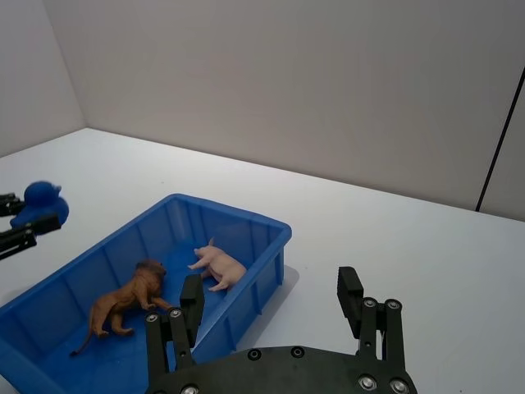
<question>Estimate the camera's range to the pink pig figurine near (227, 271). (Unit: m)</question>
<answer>about 0.357 m</answer>
